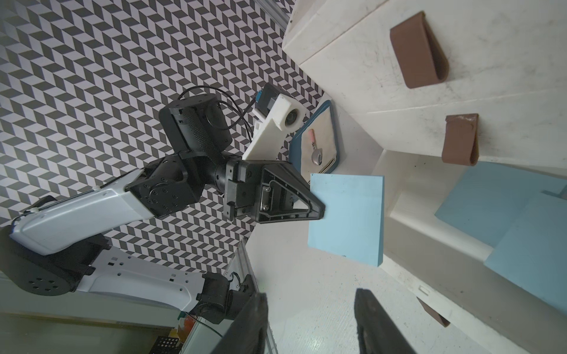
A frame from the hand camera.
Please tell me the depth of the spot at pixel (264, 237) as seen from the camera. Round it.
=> 0.59 metres
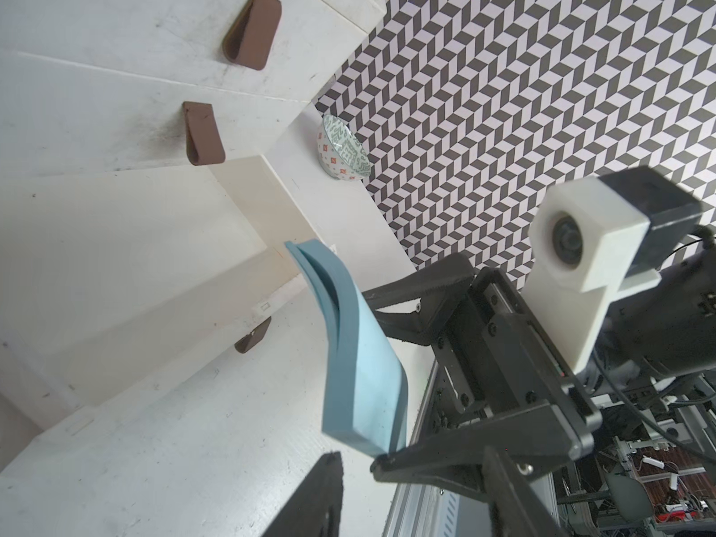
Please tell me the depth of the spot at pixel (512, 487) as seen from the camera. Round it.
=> 0.07 metres
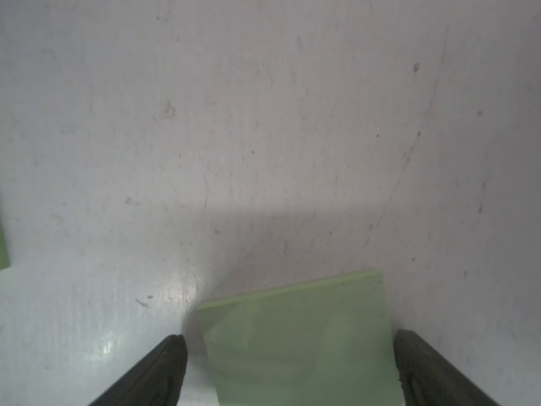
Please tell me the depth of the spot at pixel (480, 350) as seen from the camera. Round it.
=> 0.09 metres
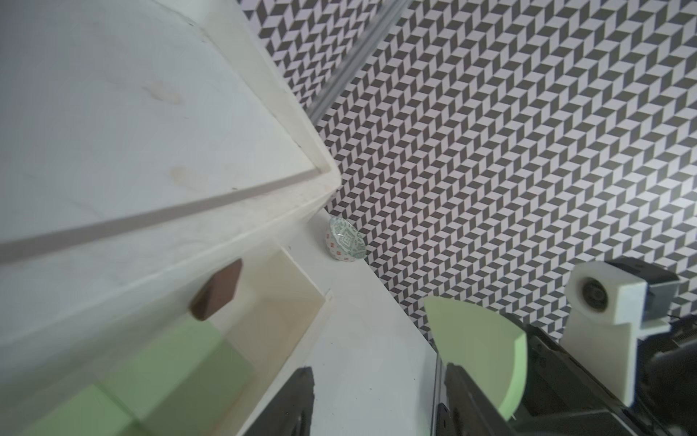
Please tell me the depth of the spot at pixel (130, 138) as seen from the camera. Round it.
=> 0.10 metres
